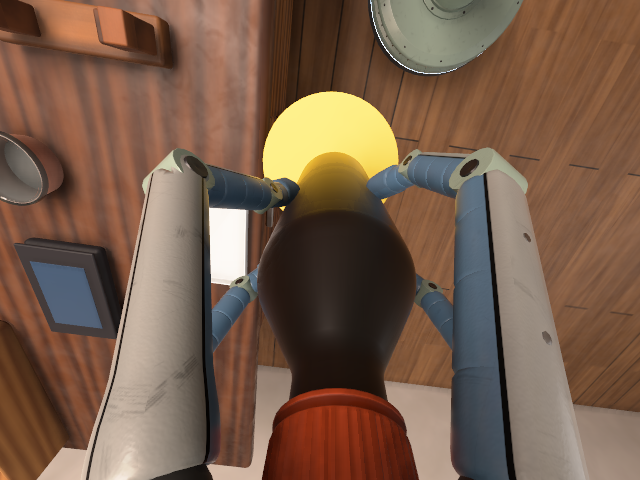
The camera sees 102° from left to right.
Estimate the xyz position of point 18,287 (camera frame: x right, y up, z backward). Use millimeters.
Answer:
(-592, -93, -508)

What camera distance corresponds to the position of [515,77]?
1.038 metres

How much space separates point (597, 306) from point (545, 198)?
84.6 centimetres

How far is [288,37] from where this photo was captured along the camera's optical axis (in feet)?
3.119

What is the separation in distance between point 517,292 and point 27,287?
0.768 m

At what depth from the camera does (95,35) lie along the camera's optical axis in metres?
0.304

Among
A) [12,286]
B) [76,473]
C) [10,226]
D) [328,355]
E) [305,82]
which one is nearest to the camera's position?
[328,355]

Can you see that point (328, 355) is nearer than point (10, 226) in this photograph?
Yes

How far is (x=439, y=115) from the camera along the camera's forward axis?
1.107m

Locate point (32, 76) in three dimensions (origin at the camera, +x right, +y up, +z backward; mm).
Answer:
(-385, 219, -347)

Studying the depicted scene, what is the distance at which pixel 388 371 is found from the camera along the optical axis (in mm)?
1829

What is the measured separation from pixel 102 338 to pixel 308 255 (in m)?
0.700

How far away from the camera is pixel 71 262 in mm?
439

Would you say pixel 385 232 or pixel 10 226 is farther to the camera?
pixel 10 226

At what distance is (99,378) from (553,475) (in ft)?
2.863

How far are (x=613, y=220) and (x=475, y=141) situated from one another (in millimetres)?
852

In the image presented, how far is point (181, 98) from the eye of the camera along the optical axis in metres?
0.352

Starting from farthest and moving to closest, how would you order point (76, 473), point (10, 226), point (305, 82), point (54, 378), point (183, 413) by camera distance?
point (76, 473) → point (305, 82) → point (54, 378) → point (10, 226) → point (183, 413)

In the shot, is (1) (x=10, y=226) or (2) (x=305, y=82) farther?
(2) (x=305, y=82)

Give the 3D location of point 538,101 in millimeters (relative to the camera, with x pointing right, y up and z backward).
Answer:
(905, 574, -1072)

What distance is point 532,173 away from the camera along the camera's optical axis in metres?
1.200

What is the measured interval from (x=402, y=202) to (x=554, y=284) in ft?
3.386

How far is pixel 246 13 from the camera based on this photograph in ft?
1.017
